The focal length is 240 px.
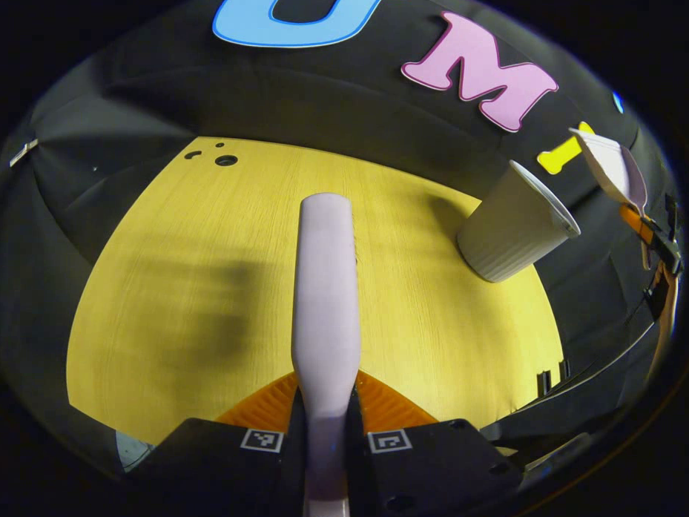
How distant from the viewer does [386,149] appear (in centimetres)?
55.6

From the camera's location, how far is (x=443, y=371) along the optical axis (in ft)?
1.004

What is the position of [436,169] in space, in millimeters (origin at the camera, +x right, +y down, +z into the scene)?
(271, -294, 612)

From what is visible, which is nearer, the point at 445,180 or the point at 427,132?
the point at 427,132

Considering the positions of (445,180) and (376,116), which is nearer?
(376,116)

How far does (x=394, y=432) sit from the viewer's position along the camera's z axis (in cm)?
6.6

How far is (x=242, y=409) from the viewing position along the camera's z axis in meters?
0.082

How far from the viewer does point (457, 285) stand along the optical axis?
0.432 meters

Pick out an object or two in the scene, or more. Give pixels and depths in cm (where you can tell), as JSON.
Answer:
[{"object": "yellow table", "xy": [188, 305], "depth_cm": 24.3}, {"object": "dustpan", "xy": [610, 167]}, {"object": "pale broom", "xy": [326, 289], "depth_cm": 11.7}, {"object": "garbage bin", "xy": [514, 226], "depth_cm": 36.4}]

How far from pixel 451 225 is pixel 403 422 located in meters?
0.568

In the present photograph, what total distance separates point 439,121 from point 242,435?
657 millimetres

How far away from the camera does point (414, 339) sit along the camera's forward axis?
0.328 m

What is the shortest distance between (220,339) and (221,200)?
26.9cm

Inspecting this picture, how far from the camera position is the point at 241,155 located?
466mm

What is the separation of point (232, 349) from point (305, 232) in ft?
0.655

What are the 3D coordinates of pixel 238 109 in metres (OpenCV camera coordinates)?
(-0.232, -0.391, 0.400)

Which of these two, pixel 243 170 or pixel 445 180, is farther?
pixel 445 180

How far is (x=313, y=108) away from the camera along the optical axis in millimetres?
428
